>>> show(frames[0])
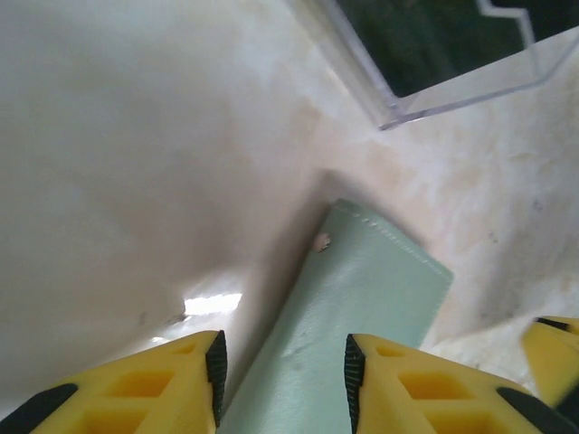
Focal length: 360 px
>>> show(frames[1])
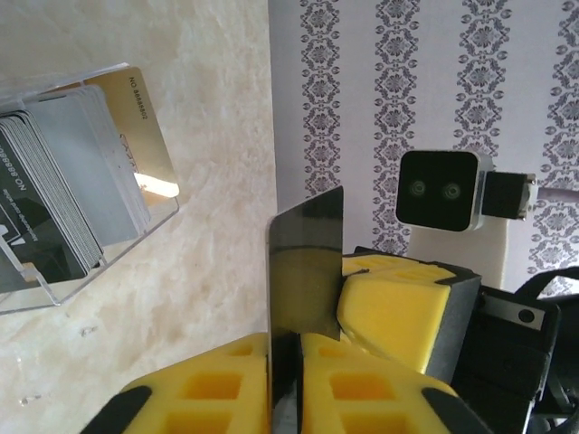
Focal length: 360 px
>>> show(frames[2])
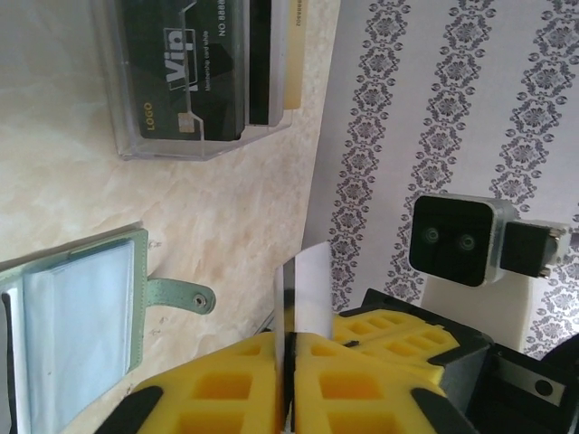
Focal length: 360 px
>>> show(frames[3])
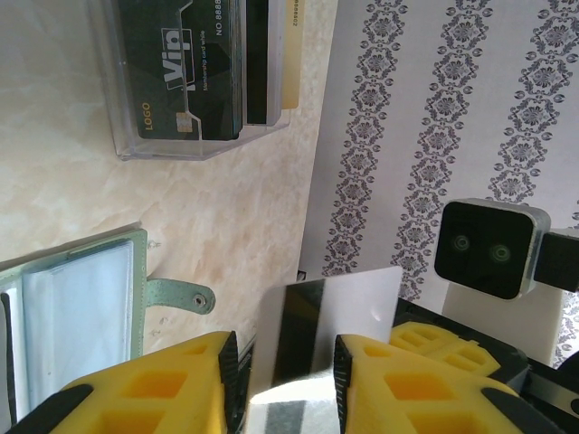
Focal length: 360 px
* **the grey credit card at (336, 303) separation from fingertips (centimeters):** 1.8
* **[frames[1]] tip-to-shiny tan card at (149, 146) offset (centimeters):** left by 8.8, up by 1.5, forward by 15.5
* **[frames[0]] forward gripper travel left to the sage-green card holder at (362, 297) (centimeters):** 3.2
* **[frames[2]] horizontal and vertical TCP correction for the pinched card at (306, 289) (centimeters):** right by 0.5, up by 1.5
